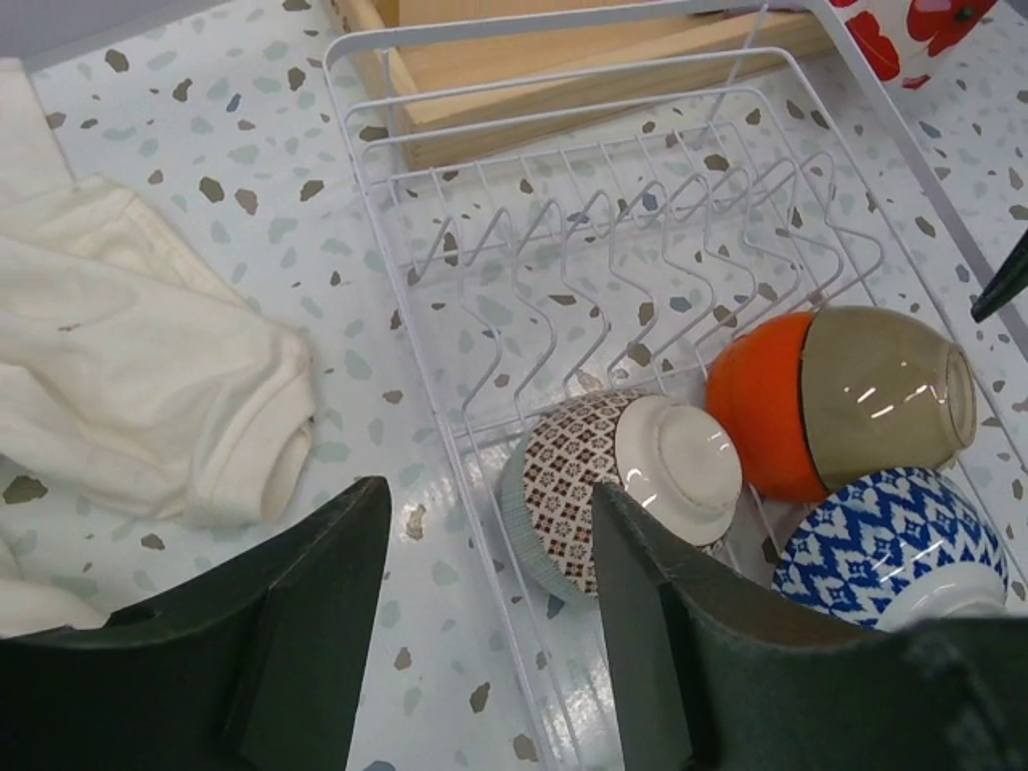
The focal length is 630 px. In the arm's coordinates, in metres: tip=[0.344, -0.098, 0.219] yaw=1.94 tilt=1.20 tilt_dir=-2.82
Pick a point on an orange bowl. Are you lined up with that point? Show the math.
Orange bowl: pixel (755, 376)
Spot straight below the gripper: (452, 569)
Offset right in the image ≈ 0.158 m
Offset up in the image ≈ 0.098 m
Image right, in the arm's axes = (cos(yaw), sin(yaw)) = (cos(1.94), sin(1.94)) = (-0.361, 0.933)
Image up, in the arm's axes = (-sin(yaw), cos(yaw)) = (-0.933, -0.361)
Move = offset right * image right + offset up * image up = 0.158 * (-0.361, 0.933) + 0.098 * (-0.933, -0.361) = (-0.148, 0.112) m
New position = tip + move = (0.344, -0.098) + (-0.148, 0.112) = (0.196, 0.014) m
Distance to move = sqrt((-0.148)^2 + 0.112^2) = 0.186 m
Lined up (within 0.02 m)? 0.186 >= 0.02, so no
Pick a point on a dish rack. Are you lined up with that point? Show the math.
Dish rack: pixel (595, 257)
Spot straight below the gripper: (452, 569)
Offset right in the image ≈ 0.088 m
Offset up in the image ≈ 0.205 m
Image right, in the arm's axes = (cos(yaw), sin(yaw)) = (cos(1.94), sin(1.94)) = (-0.361, 0.933)
Image up, in the arm's axes = (-sin(yaw), cos(yaw)) = (-0.933, -0.361)
Move = offset right * image right + offset up * image up = 0.088 * (-0.361, 0.933) + 0.205 * (-0.933, -0.361) = (-0.223, 0.008) m
New position = tip + move = (0.344, -0.098) + (-0.223, 0.008) = (0.121, -0.090) m
Distance to move = sqrt((-0.223)^2 + 0.008^2) = 0.223 m
Lined up (within 0.02 m)? 0.223 >= 0.02, so no
